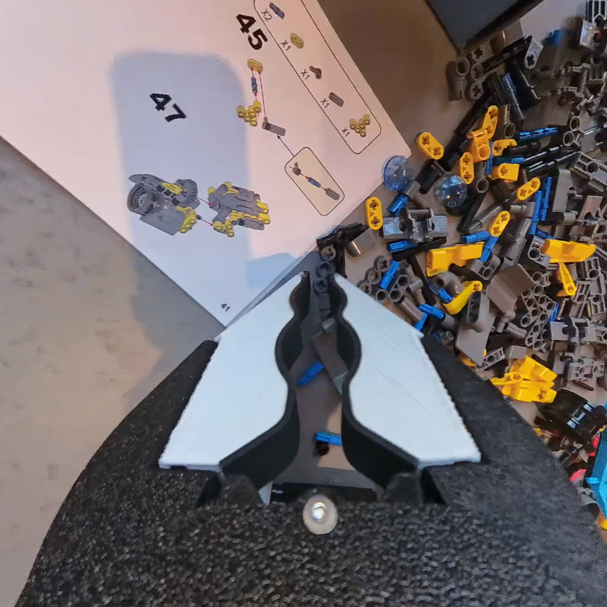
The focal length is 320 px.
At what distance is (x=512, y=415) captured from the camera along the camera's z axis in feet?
0.228

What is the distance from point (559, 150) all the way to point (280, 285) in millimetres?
168

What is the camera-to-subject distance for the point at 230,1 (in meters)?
0.127

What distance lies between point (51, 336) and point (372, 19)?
198 mm

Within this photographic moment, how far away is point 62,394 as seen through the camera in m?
0.150

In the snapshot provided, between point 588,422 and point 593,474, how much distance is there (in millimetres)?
88

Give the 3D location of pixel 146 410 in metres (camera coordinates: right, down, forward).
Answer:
(-0.036, 0.025, 0.076)

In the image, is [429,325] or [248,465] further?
[429,325]

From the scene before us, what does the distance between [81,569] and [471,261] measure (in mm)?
186

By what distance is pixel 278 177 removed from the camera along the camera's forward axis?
0.148 metres

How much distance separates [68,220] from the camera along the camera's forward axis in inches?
5.41

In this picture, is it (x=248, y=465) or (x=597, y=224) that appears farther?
(x=597, y=224)

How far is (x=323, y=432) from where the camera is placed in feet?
0.594

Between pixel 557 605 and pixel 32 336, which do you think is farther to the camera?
pixel 32 336

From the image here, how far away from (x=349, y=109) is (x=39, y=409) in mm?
195

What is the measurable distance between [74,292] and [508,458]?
164 mm

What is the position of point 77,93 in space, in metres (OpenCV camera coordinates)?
(-0.081, -0.076, 0.124)

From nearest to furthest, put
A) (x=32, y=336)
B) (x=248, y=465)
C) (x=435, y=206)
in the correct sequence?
(x=248, y=465), (x=32, y=336), (x=435, y=206)

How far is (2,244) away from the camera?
0.135 m

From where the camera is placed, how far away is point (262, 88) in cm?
13.9

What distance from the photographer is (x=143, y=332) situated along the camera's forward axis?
15.2 centimetres

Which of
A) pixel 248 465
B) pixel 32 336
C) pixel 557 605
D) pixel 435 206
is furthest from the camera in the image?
pixel 435 206

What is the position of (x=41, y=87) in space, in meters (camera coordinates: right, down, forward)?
(-0.091, -0.076, 0.121)
